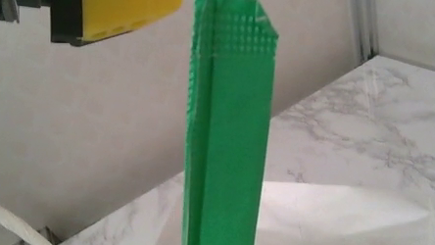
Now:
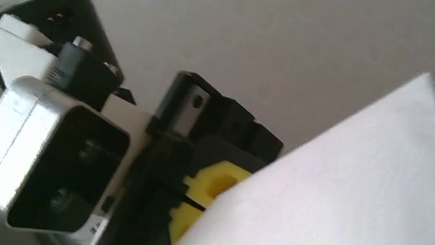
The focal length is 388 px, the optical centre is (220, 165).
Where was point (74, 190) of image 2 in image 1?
moved
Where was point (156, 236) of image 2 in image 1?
moved
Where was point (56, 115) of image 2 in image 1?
out of view
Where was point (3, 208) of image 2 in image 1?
moved
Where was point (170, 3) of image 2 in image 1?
out of view
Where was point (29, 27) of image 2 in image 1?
out of view
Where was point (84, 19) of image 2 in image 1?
out of view
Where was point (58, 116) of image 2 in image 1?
out of view
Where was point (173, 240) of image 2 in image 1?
out of view
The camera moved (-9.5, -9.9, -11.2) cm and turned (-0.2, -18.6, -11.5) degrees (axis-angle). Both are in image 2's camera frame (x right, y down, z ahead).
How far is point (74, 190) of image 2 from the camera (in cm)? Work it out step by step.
In image 1: it moved, so can't triangulate
Depth by eye ≈ 13.1 cm
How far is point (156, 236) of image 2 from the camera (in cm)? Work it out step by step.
In image 1: it moved, so can't triangulate
Depth by eye ≈ 15.8 cm
